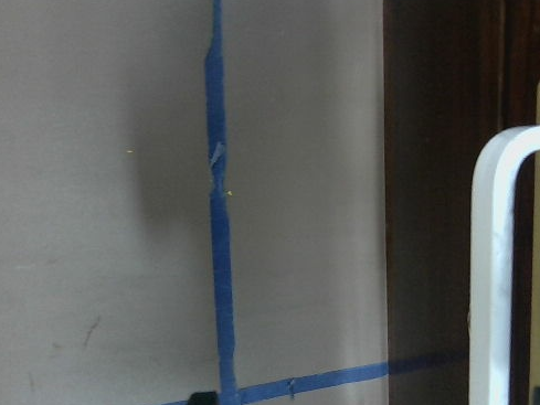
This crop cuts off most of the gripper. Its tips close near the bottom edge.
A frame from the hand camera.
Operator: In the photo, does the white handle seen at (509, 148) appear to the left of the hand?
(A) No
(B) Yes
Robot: (A)
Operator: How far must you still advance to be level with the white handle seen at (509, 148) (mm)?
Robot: 8 mm
